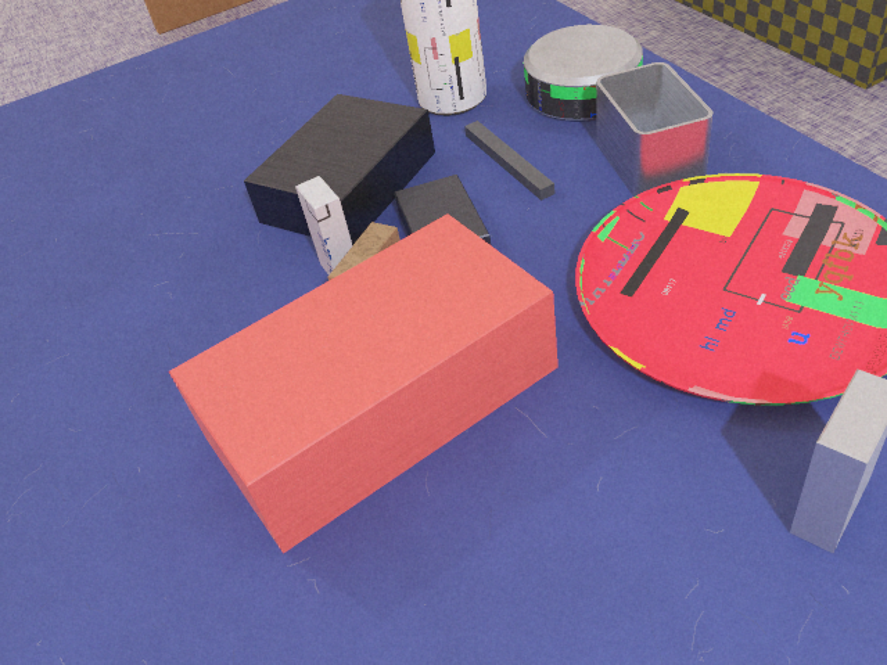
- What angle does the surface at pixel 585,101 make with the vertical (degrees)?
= 0
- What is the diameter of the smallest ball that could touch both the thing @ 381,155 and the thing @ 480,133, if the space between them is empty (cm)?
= 2.8
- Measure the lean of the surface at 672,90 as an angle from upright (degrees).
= 0
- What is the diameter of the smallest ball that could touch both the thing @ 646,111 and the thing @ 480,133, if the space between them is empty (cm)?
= 4.4
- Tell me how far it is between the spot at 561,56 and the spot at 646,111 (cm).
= 7.6
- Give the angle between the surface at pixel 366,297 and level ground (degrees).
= 0
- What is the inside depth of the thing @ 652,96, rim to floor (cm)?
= 4.5
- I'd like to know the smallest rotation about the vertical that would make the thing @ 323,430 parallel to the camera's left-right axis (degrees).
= 36
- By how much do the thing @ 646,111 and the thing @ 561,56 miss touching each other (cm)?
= 1.9
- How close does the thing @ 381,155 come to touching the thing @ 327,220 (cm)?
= 0.8
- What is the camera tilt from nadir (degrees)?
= 45
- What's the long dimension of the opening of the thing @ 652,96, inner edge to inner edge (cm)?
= 7.1
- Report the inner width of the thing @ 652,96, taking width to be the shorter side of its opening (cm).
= 4.5
